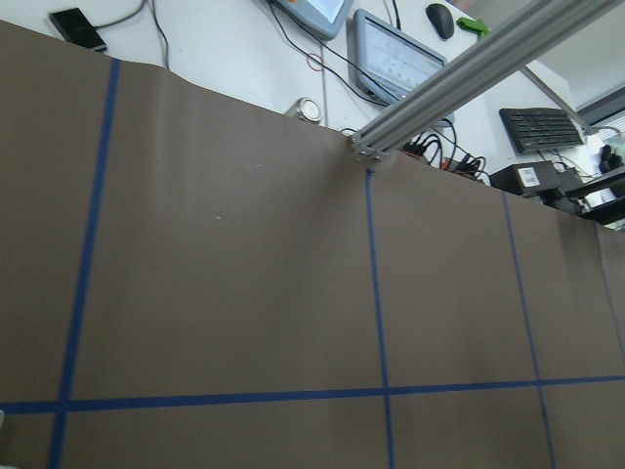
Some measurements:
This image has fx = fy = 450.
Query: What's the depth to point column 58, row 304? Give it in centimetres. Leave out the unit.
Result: 43.1
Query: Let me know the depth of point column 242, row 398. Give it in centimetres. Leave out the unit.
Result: 49.2
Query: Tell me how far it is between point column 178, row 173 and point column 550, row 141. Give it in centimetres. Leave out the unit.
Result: 108.1
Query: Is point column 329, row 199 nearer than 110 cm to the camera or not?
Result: Yep
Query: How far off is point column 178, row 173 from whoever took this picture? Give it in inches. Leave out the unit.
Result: 21.3
